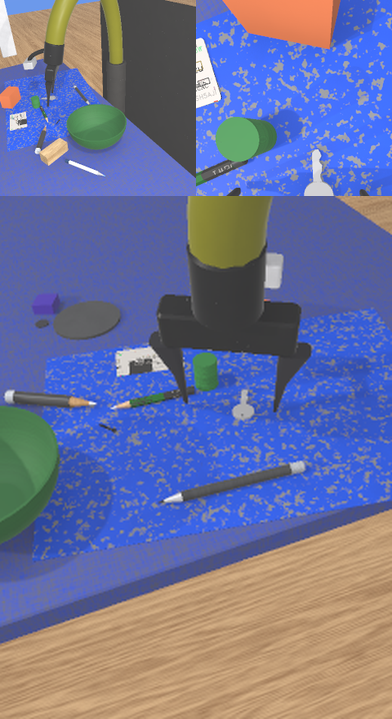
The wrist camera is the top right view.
[request] Measure the cylinder at (x=244, y=138) to the key at (x=318, y=187), straight line. (in centimeters) Just the number.
[reply] 6.9
[request] How far away does the cylinder at (x=244, y=138) sit from the point where this was shot, in centimeters? Just the number.
[reply] 9.8
[request] Can you measure the pencil at (x=197, y=179) to the point at (x=366, y=105), in centimeters? Just the number.
[reply] 15.0
[request] what is distance of the key at (x=318, y=187) to the camera
(in centimeters) Just the number.
[reply] 11.1
